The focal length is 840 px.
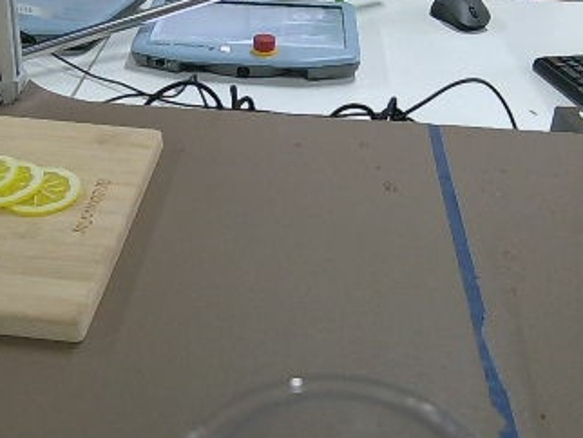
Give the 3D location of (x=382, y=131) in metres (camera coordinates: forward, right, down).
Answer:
(0.739, 0.081, -0.078)

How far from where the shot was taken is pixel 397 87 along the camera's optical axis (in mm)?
1061

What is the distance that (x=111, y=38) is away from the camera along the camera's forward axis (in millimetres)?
1128

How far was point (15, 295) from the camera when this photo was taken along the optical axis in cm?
49.8

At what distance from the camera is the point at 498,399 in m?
0.48

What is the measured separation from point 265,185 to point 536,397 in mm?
260

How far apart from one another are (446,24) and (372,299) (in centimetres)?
82.5

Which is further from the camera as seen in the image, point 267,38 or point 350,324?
point 267,38

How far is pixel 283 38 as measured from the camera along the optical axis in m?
1.10

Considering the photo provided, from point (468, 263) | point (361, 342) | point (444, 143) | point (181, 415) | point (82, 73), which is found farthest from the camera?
point (82, 73)

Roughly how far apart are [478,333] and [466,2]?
0.86 m

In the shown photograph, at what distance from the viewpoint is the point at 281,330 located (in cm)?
51.6

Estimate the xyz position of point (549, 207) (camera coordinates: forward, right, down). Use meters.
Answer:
(0.655, 0.197, -0.010)

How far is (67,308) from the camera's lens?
0.49 metres

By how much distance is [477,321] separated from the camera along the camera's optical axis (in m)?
0.54

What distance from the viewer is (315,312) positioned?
0.53 meters

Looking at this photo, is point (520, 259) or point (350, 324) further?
point (520, 259)

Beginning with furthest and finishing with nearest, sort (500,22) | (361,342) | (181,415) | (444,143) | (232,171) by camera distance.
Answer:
(500,22) > (444,143) > (232,171) > (361,342) > (181,415)

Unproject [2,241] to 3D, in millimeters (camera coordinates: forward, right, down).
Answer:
(540, -188, 15)

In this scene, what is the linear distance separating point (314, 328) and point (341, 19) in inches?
29.23

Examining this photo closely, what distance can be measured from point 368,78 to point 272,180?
457mm

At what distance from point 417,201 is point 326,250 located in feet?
0.33

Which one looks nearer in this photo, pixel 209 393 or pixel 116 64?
pixel 209 393
